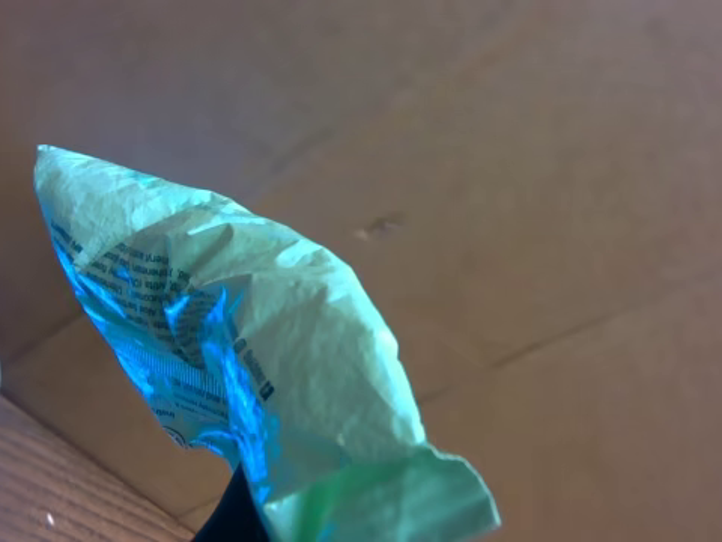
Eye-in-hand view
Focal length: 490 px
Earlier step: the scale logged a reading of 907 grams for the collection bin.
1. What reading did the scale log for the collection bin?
907 grams
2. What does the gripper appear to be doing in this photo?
It seems to be picking up or carrying a crumpled wrapper.
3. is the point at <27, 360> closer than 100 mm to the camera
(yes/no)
No.
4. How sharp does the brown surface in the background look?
Blurry and out of focus
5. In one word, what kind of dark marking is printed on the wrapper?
Text
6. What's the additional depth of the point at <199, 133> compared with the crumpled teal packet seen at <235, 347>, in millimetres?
120 mm.
